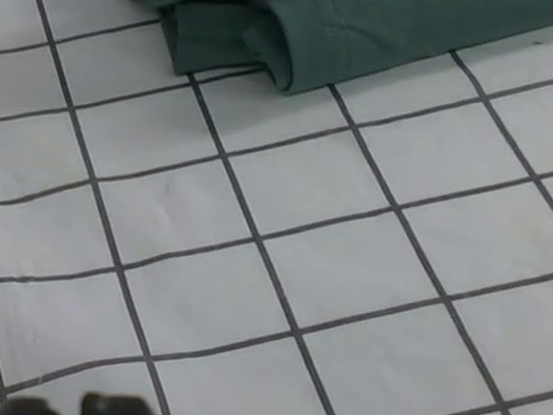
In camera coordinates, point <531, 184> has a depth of 0.438 m.
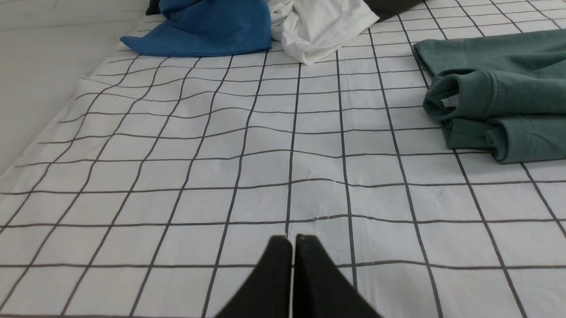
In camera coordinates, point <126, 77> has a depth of 0.538 m.
